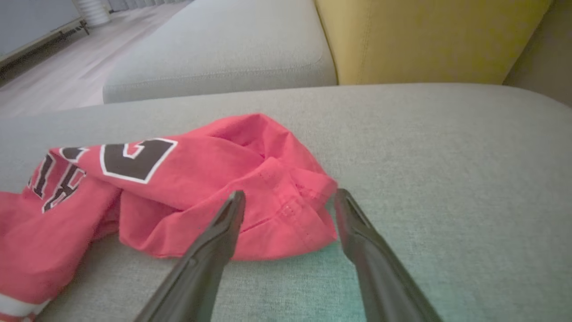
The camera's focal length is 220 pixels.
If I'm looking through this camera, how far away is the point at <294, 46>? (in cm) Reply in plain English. The point at <294, 46> is at a depth of 49.0cm.
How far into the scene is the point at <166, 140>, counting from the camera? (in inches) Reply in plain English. The point at <166, 140> sits 6.6in from the camera.
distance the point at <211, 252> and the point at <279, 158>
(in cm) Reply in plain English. The real-world distance between the point at <211, 252> and the point at <279, 158> is approximately 10.7cm.
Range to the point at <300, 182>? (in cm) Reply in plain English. The point at <300, 182> appears at a camera distance of 14.9cm.
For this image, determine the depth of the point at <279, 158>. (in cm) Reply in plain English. The distance from the camera to the point at <279, 158> is 17.0cm.
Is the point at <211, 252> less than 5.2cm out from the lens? no
